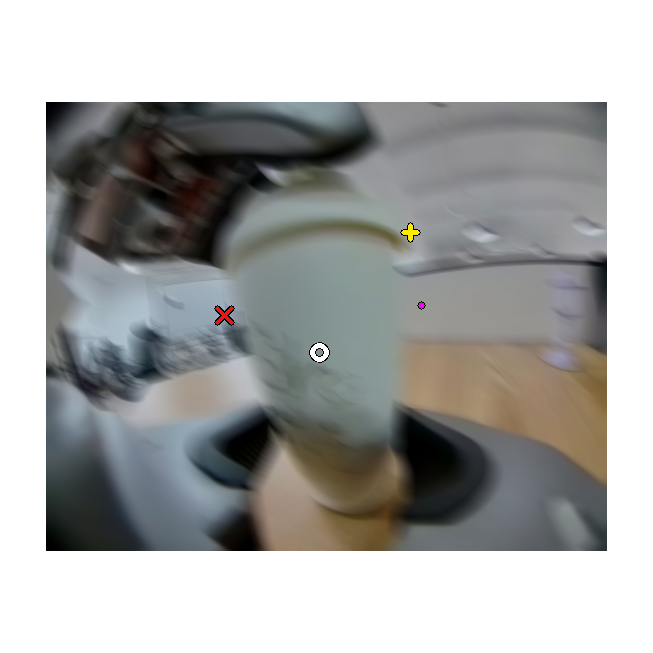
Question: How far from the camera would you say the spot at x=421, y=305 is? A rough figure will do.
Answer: 489 mm

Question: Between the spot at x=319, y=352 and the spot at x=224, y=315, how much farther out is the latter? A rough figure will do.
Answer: 2335 mm

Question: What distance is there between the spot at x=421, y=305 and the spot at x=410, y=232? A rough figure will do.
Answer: 4254 mm

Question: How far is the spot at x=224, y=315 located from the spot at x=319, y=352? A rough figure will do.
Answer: 2896 mm

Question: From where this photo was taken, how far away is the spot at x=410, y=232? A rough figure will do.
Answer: 3444 mm

